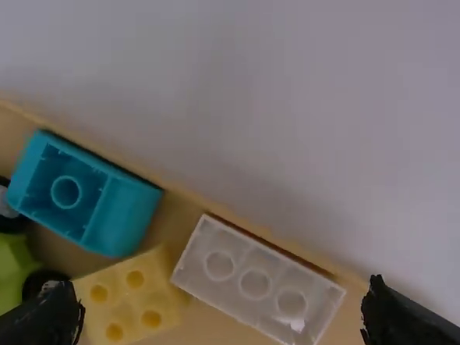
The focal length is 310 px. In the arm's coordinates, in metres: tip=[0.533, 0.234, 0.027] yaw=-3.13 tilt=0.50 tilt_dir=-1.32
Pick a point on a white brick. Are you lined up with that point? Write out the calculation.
White brick: pixel (257, 283)
Where the gripper would land: (228, 276)
Offset right in the picture ≈ 0.012 m
Offset up in the picture ≈ -0.003 m
Picture right, in the arm's axes = (cos(yaw), sin(yaw)) = (cos(-3.13), sin(-3.13)) = (-1.000, -0.012)
Picture up, in the arm's axes = (-sin(yaw), cos(yaw)) = (0.012, -1.000)
Move = offset right × picture right + offset up × picture up = 0.012 × (-1.000, -0.012) + (-0.003) × (0.012, -1.000) = (-0.012, 0.003) m
New position = tip + move = (0.533, 0.234) + (-0.012, 0.003) = (0.521, 0.237) m
Length of the move = √((-0.012)² + 0.003²) = 0.012 m
Lined up (within 0.02 m)? 0.012 < 0.02, so yes
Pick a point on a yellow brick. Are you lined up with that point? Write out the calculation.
Yellow brick: pixel (125, 298)
Where the gripper would land: (228, 276)
Offset right in the picture ≈ -0.039 m
Offset up in the picture ≈ -0.008 m
Picture right, in the arm's axes = (cos(yaw), sin(yaw)) = (cos(-3.13), sin(-3.13)) = (-1.000, -0.012)
Picture up, in the arm's axes = (-sin(yaw), cos(yaw)) = (0.012, -1.000)
Move = offset right × picture right + offset up × picture up = -0.039 × (-1.000, -0.012) + (-0.008) × (0.012, -1.000) = (0.039, 0.008) m
New position = tip + move = (0.533, 0.234) + (0.039, 0.008) = (0.572, 0.242) m
Length of the move = √(0.039² + 0.008²) = 0.040 m
Lined up (within 0.02 m)? 0.040 ≥ 0.02, so no
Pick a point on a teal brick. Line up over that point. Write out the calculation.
Teal brick: pixel (82, 196)
Where the gripper would land: (228, 276)
Offset right in the picture ≈ -0.056 m
Offset up in the picture ≈ 0.033 m
Picture right, in the arm's axes = (cos(yaw), sin(yaw)) = (cos(-3.13), sin(-3.13)) = (-1.000, -0.012)
Picture up, in the arm's axes = (-sin(yaw), cos(yaw)) = (0.012, -1.000)
Move = offset right × picture right + offset up × picture up = -0.056 × (-1.000, -0.012) + 0.033 × (0.012, -1.000) = (0.056, -0.032) m
New position = tip + move = (0.533, 0.234) + (0.056, -0.032) = (0.589, 0.202) m
Length of the move = √(0.056² + (-0.032)²) = 0.064 m
Already lined up (within 0.02 m)? 0.064 ≥ 0.02, so no
